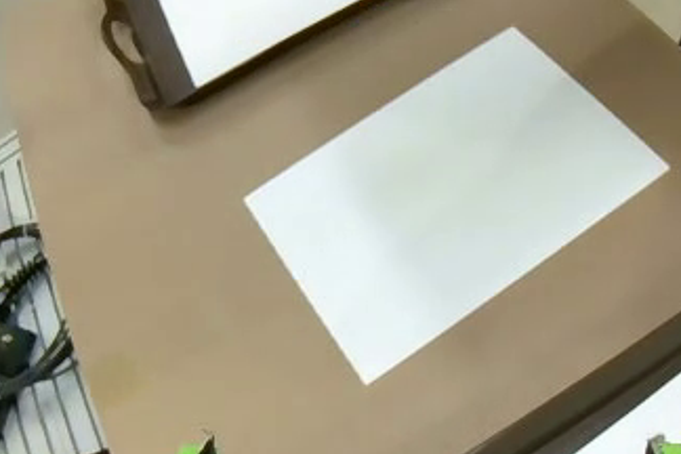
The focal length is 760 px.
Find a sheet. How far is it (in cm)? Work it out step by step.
Pixel: (480, 171)
Edges: (305, 292), (587, 94)
Apparent size = sqrt((587 - 305)**2 + (292 - 94)**2) = 345 px
Real size ~ 29.2 cm
Distance from the camera = focal length * real size / apparent size = 760 * 29.2 / 345 = 64.3 cm
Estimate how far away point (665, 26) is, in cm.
181.0
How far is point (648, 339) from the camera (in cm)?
53.0
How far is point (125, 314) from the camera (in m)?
0.616
